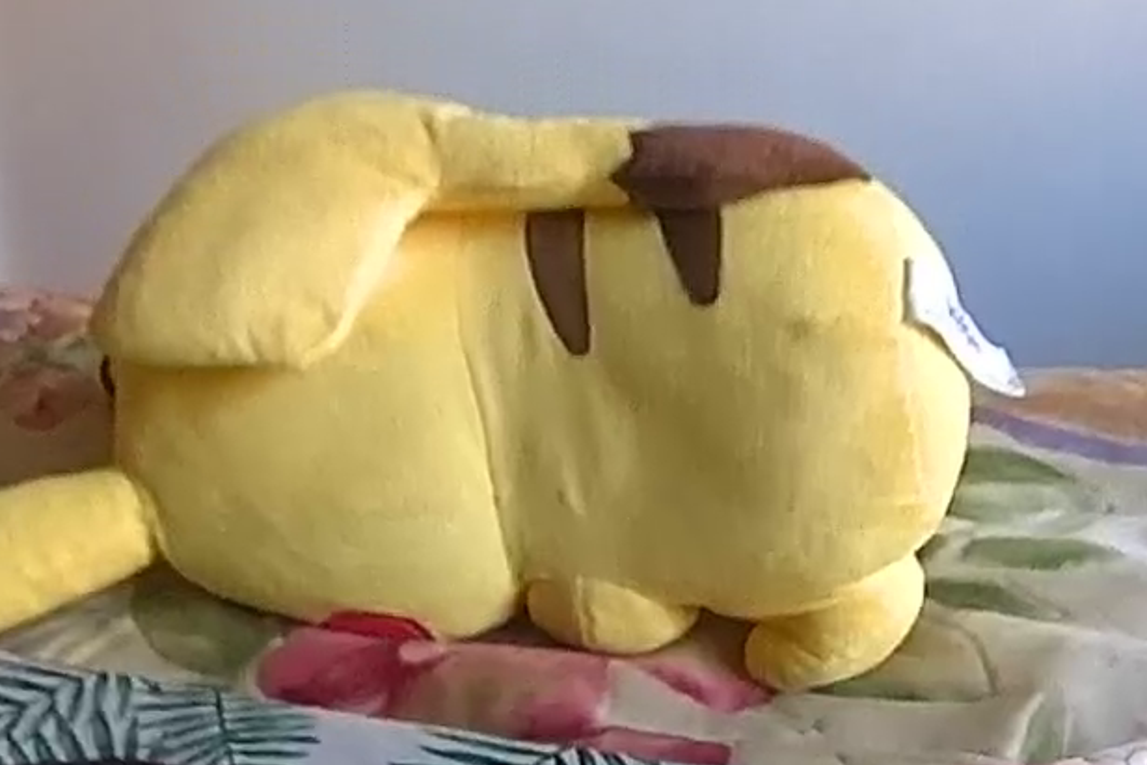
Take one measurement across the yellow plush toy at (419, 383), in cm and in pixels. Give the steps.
True span ≈ 21.8 cm
Opposite edges: (408, 616), (434, 103)
Span in pixels = sqrt((434 - 408)^2 + (616 - 103)^2) = 514 px
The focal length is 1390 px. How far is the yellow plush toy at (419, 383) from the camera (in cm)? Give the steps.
Distance = focal length * true span / span in pixels = 1390 * 21.8 / 514 = 59.0 cm
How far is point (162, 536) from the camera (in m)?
0.591
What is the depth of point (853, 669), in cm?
56.7
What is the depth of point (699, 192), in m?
0.544
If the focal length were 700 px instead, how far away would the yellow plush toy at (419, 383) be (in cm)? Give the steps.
Distance = focal length * true span / span in pixels = 700 * 21.8 / 514 = 29.7 cm
